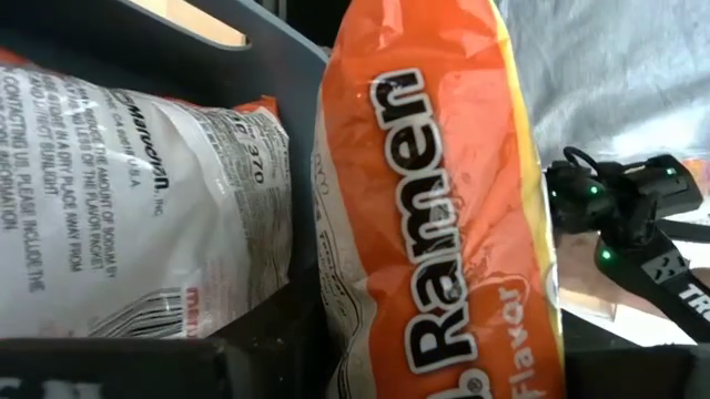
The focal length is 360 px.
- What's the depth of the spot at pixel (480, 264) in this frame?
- 2.3 inches
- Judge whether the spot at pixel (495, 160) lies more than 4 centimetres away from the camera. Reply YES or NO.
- YES
